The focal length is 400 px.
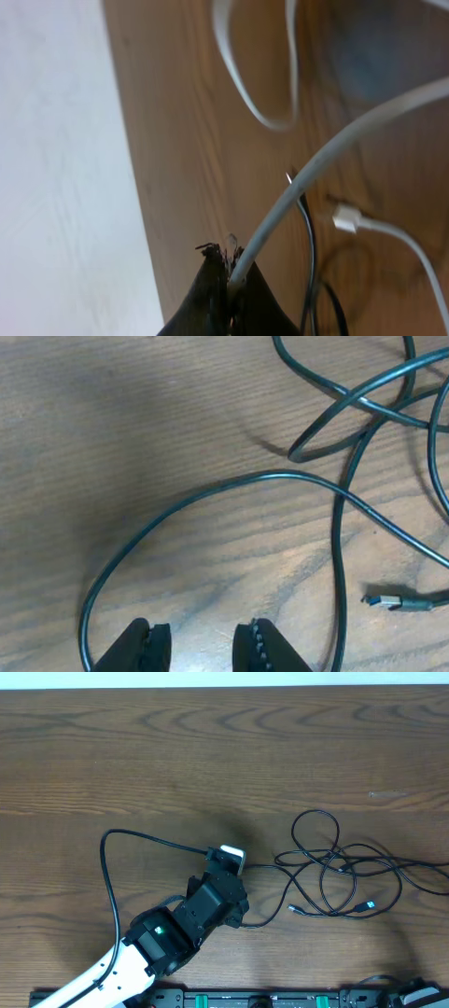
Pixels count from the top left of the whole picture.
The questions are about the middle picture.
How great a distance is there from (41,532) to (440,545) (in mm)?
240

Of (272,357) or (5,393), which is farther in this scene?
(272,357)

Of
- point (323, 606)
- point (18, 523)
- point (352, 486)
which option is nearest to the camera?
point (18, 523)

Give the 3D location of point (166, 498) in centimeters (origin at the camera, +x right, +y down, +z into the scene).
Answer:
(-3.4, -0.4, 23.0)

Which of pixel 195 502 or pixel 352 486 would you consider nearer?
pixel 195 502

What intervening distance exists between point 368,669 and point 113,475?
182mm

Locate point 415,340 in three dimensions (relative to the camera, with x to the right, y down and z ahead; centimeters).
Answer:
(14.0, -12.1, 29.7)

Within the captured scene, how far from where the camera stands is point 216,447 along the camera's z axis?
0.801 feet

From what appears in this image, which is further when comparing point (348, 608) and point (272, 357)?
point (272, 357)

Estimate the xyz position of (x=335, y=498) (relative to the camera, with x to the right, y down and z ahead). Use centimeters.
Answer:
(6.9, -0.4, 25.1)

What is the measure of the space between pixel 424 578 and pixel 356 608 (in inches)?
1.95

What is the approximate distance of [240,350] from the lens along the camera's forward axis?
0.266 meters

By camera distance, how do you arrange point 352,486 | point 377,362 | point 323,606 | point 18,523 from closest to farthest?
point 18,523 < point 323,606 < point 352,486 < point 377,362

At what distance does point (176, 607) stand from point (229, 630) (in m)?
0.032

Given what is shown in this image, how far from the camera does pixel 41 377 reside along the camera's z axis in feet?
0.767

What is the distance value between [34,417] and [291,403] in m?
0.160

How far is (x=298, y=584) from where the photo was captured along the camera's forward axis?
0.763 feet

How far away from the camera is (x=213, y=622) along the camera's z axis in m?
0.218

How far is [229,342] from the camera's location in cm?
26.6

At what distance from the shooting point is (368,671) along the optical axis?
228 millimetres

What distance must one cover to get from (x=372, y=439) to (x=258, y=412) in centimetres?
7.9

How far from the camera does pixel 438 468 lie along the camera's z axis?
27.2 cm

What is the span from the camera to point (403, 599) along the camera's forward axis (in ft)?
0.785
